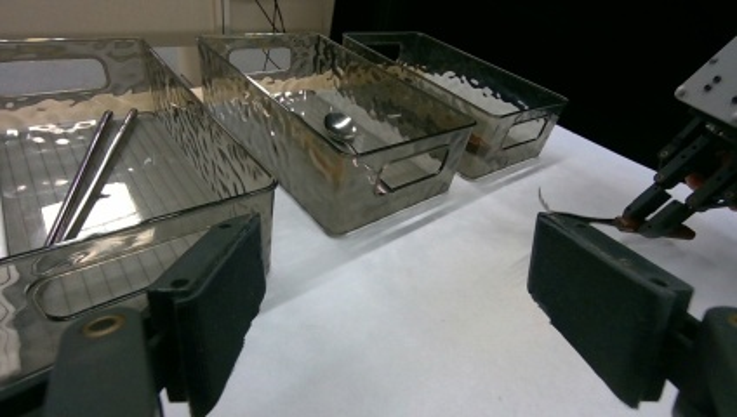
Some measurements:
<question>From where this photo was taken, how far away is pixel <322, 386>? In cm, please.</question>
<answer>20 cm</answer>
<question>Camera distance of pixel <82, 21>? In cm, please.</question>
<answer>99 cm</answer>
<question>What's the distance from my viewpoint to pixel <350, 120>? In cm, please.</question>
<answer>42 cm</answer>
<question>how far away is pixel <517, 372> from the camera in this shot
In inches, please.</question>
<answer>9 in</answer>
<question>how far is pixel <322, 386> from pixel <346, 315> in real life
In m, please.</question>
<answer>0.05 m</answer>
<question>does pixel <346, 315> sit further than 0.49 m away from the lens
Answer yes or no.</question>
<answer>no</answer>
